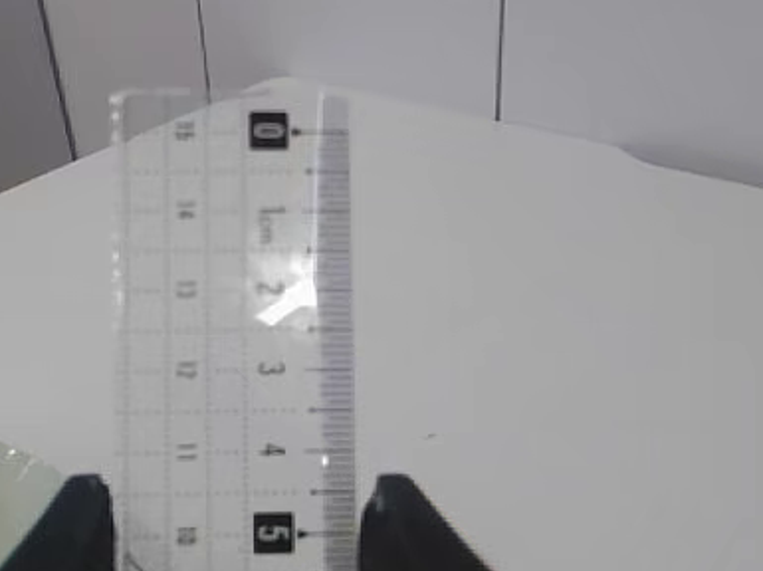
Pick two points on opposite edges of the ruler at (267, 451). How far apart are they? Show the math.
Physical span ≈ 3.0 cm
Edges: (117, 451), (353, 451)
Apparent span = 353 - 117 = 236 px
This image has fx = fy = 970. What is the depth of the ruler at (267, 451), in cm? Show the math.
Distance from the camera = focal length * physical span / apparent span = 970 * 3.0 / 236 = 12.3 cm
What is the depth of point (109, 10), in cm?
134.8
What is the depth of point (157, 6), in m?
1.270
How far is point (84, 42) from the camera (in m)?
1.432
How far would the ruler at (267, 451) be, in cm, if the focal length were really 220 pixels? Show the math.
Distance from the camera = focal length * physical span / apparent span = 220 * 3.0 / 236 = 2.8 cm
